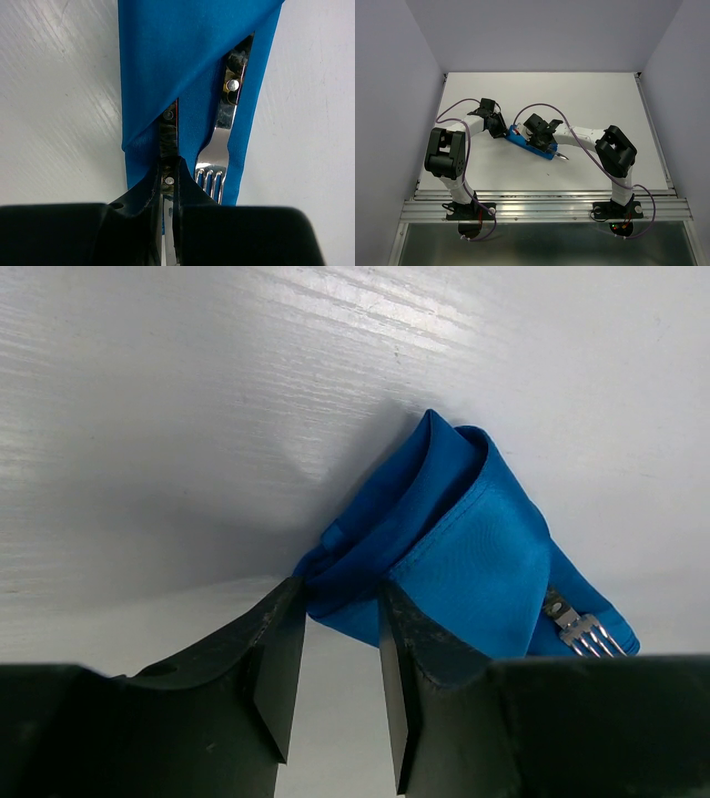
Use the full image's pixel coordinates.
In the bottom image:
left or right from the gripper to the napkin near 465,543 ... right
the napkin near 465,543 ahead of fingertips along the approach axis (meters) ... 0.015
